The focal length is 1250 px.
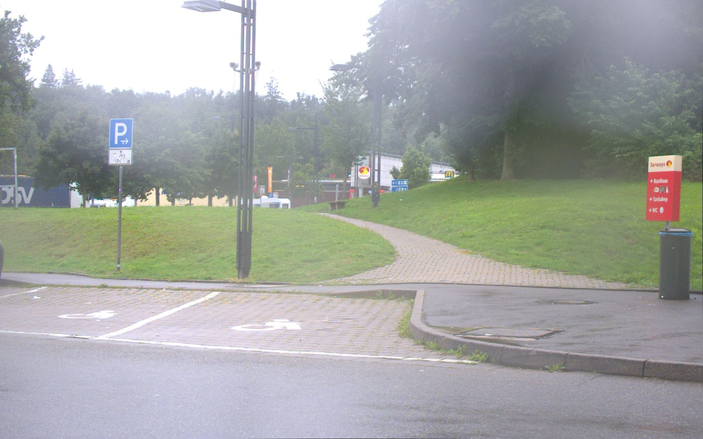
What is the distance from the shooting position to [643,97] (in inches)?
1617

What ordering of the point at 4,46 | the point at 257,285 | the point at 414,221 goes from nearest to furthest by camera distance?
the point at 257,285
the point at 414,221
the point at 4,46

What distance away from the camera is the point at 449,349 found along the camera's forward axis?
1284cm

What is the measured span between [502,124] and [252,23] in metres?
22.5

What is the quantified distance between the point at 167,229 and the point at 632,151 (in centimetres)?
2030

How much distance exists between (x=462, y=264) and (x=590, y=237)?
194 inches

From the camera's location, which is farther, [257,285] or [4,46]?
[4,46]

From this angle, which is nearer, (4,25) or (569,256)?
(569,256)

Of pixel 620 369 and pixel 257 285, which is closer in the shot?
pixel 620 369

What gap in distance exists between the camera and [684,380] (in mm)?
10512

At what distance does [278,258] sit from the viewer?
25.4 meters

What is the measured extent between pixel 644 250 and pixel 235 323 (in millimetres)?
13679

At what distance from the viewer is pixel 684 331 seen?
13.6m

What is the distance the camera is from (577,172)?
1935 inches

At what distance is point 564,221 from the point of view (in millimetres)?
29558

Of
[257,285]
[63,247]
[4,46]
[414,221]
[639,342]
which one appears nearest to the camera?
[639,342]

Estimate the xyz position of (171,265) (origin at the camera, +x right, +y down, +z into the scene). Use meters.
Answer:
(-3.69, 1.04, 26.05)

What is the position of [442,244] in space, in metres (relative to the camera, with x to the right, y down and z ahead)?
(2.19, 0.68, 29.48)

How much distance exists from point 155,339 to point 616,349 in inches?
220

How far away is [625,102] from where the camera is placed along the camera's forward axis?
40.6 m

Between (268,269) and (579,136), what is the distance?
27.2m

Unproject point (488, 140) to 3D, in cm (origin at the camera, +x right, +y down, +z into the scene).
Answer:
(564, -300, 5058)

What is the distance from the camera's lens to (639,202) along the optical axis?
3345cm
